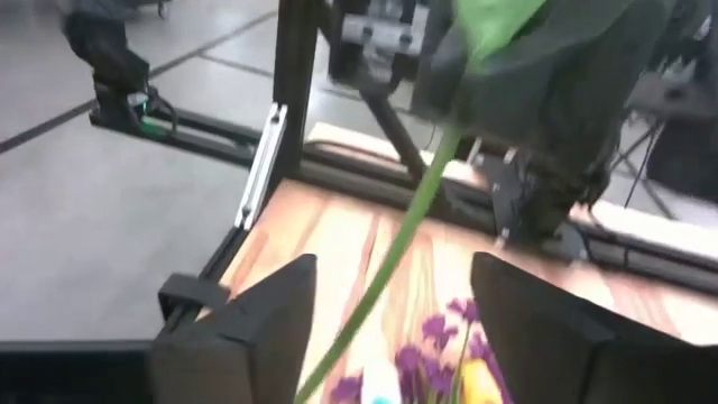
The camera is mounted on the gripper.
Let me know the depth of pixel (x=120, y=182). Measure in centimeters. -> It's 160.5 cm away.
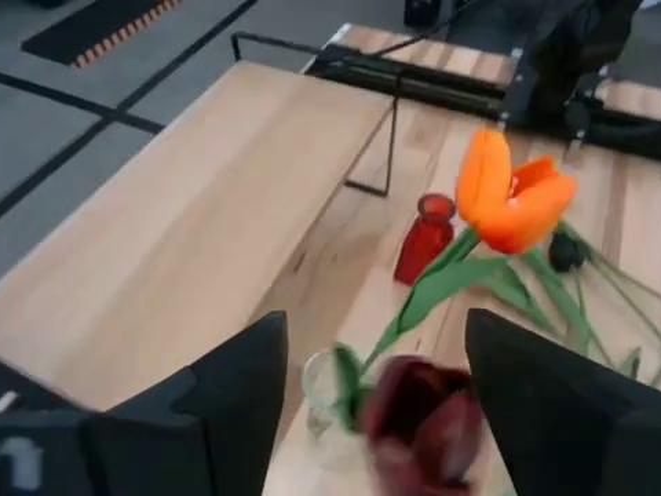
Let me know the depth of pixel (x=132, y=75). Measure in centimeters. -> It's 221.7 cm away.
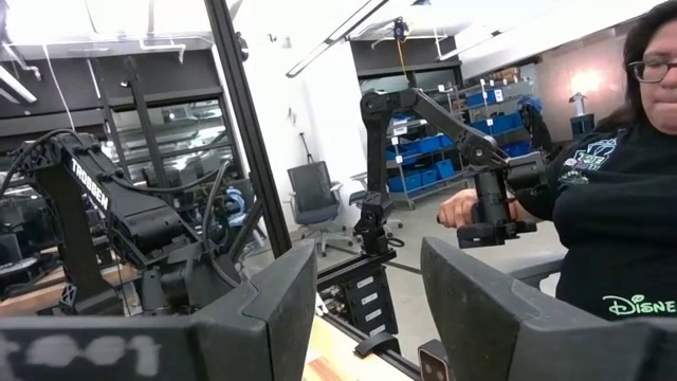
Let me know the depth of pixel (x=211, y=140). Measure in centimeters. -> It's 462.5 cm away.
